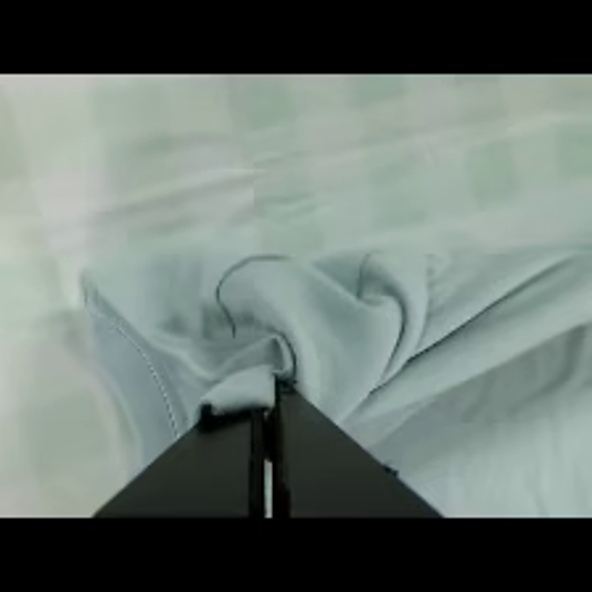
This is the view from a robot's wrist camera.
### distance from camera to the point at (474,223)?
42.8 cm from the camera.

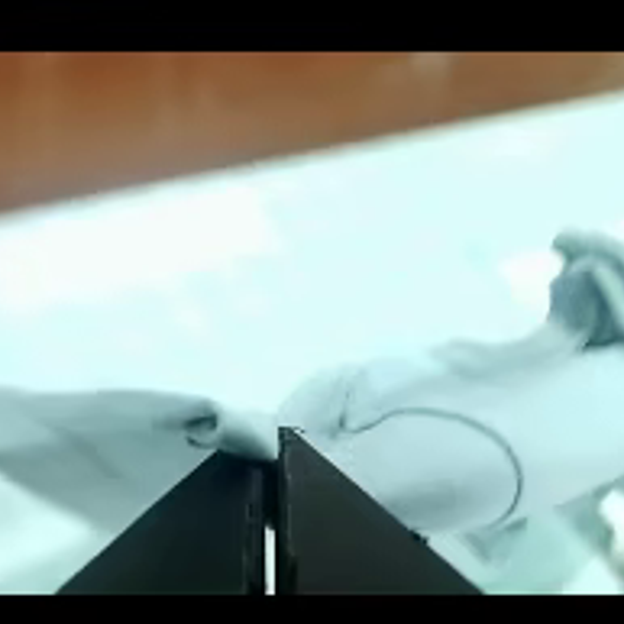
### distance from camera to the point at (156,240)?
87.7 cm from the camera.

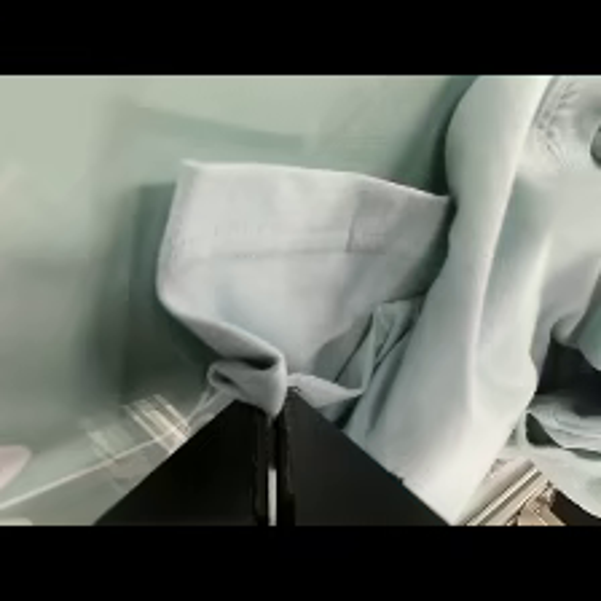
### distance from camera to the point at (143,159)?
11.9 cm from the camera.

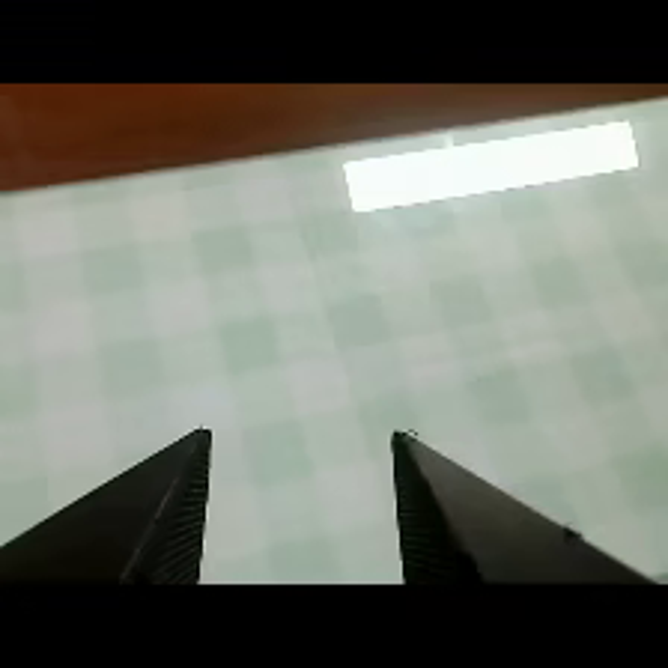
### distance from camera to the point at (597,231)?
54.6 cm from the camera.

